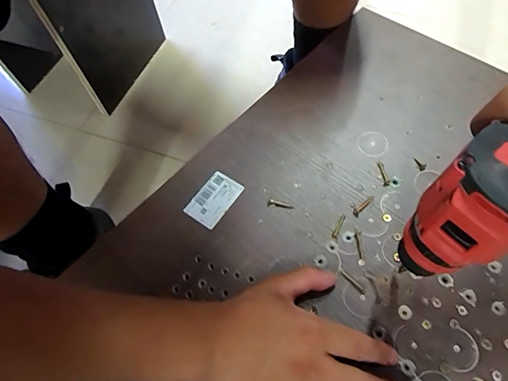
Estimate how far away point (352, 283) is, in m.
0.35
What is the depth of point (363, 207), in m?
0.39
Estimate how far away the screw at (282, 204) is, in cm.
39.9
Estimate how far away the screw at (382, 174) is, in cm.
41.3
